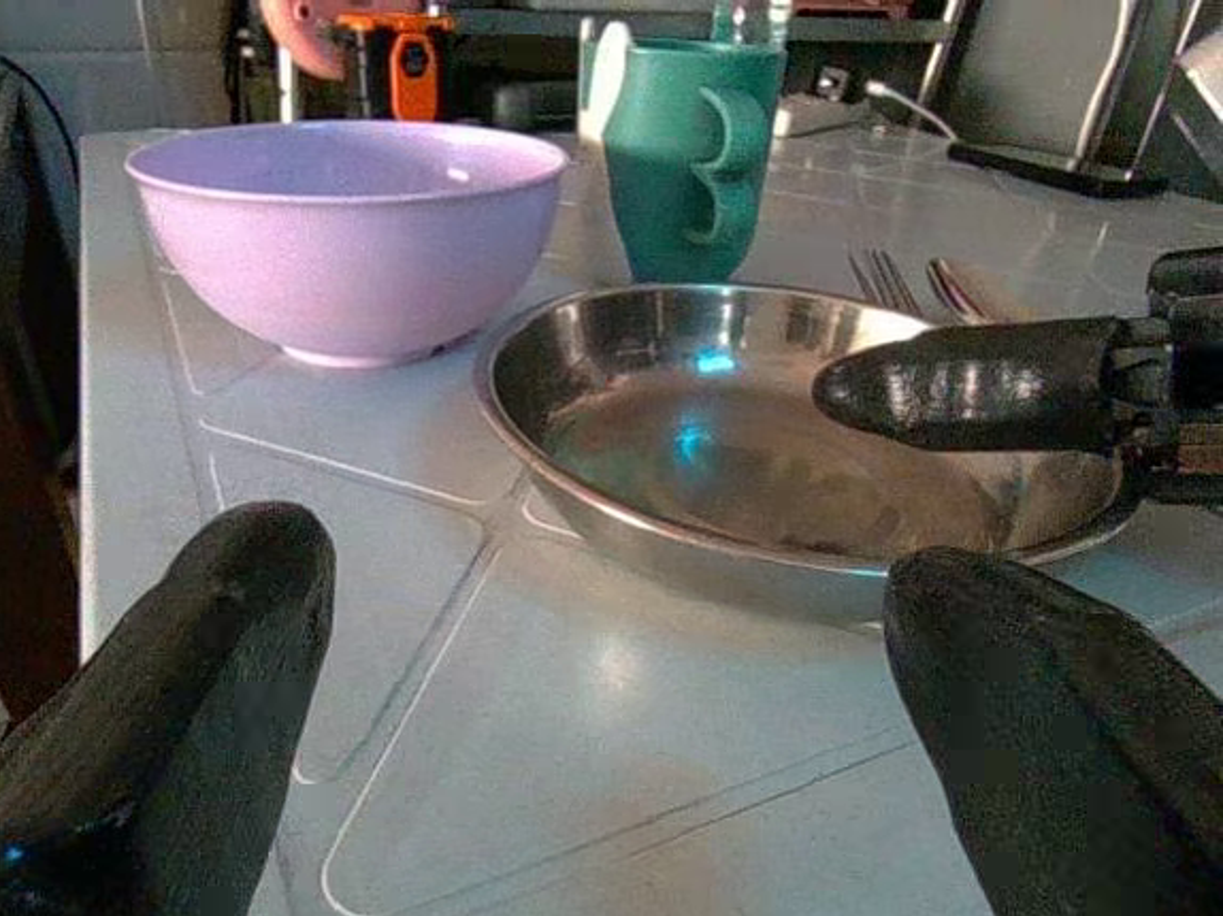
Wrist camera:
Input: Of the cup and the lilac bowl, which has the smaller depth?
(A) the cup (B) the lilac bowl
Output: B
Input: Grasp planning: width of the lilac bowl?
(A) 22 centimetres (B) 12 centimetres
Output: B
